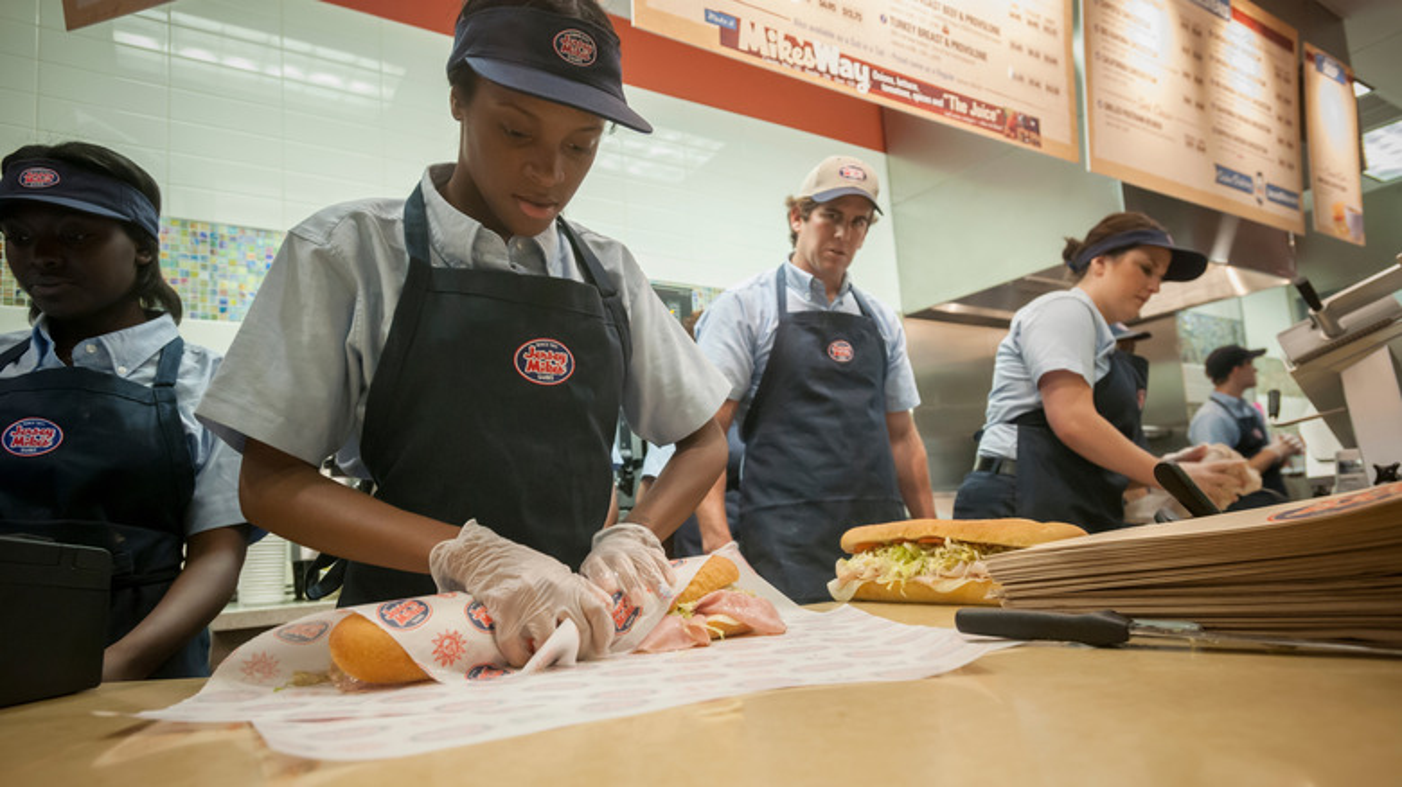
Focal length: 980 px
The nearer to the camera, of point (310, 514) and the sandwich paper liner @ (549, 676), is the sandwich paper liner @ (549, 676).
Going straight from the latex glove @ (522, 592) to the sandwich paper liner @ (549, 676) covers 8.3 cm.
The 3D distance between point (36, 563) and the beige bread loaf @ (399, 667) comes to 27.8 cm.
